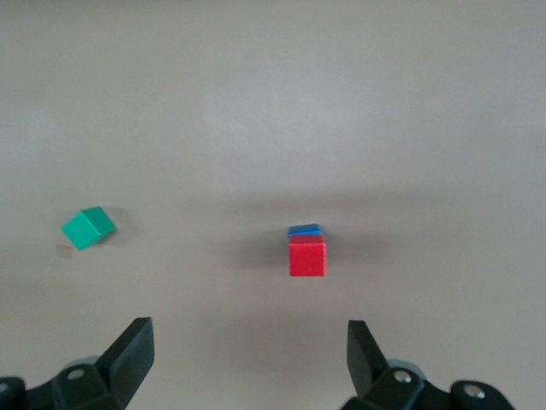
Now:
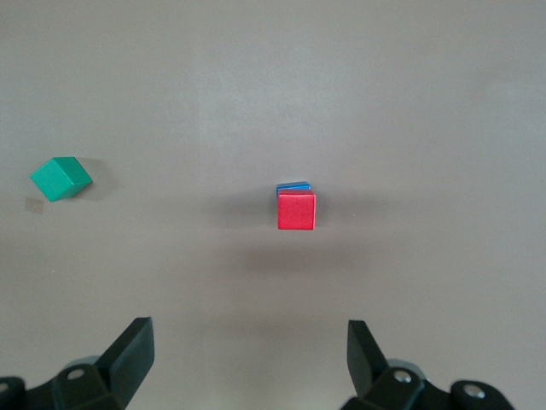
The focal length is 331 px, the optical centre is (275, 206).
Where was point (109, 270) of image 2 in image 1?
[133, 310]
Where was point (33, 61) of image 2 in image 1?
[62, 122]
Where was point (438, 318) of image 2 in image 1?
[453, 353]
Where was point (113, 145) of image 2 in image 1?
[135, 194]
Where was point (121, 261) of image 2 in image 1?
[144, 301]
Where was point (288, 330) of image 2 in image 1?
[304, 365]
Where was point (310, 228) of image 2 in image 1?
[321, 274]
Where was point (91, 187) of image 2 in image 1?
[115, 234]
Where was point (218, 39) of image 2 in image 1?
[229, 94]
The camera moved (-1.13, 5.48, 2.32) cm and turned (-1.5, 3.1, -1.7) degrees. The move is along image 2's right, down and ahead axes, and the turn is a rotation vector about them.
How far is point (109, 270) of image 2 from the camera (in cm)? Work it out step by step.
Match in image 1: (133, 310)
Lens distortion: small
Corrected for the turn = (133, 310) rotated by (1.5, -3.1, 1.7) degrees = (109, 298)
Shift in y = 298 - 270 = 28 px
Pixels from centre = 298 - 206 = 92 px
Depth = (focal length × move down - pixels from centre × move ahead) / shift = (331 × 5.48 - 92 × 2.32) / 28 = (1813.88 - 213.44) / 28 = 1600.44 / 28 = 57.2 cm
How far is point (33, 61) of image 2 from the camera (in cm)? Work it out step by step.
Match in image 1: (62, 122)
Lens distortion: small
Corrected for the turn = (62, 122) rotated by (1.5, -3.1, 1.7) degrees = (37, 102)
Shift in y = 102 - 61 = 41 px
Pixels from centre = 102 - 206 = -104 px
Depth = (focal length × move down - pixels from centre × move ahead) / shift = (331 × 5.48 - (-104) × 2.32) / 41 = (1813.88 - (-241.28)) / 41 = 2055.16 / 41 = 50.1 cm
